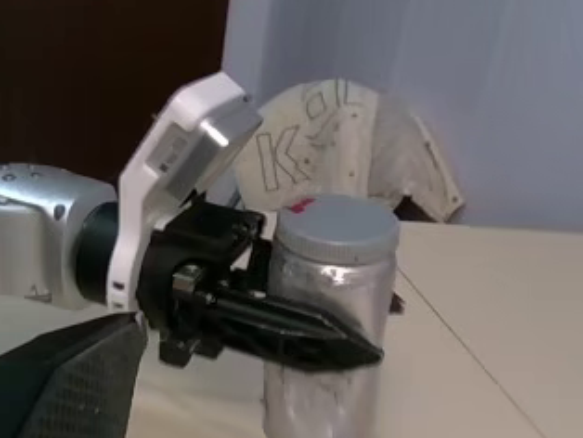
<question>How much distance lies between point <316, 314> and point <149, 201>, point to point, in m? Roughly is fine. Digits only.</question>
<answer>0.08</answer>
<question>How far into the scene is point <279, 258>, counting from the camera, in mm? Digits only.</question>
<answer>318</answer>
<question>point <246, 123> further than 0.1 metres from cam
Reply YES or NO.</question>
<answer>YES</answer>
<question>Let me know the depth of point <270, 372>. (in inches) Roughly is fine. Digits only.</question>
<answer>14</answer>
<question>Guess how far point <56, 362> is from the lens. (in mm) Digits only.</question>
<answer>78</answer>
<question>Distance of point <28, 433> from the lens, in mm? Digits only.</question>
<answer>68</answer>
